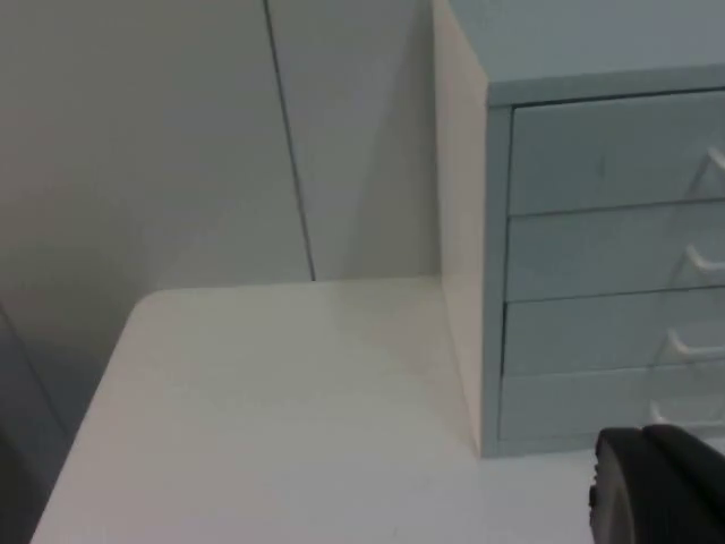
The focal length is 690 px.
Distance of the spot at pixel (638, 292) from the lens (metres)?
0.513 metres

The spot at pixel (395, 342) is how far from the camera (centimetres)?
74.9 centimetres

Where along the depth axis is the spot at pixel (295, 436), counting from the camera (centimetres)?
65.2 centimetres

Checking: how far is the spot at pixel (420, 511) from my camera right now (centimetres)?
57.7 centimetres

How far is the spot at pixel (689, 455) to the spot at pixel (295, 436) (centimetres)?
57.2 centimetres

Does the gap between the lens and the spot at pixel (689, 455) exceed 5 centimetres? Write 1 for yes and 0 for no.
1

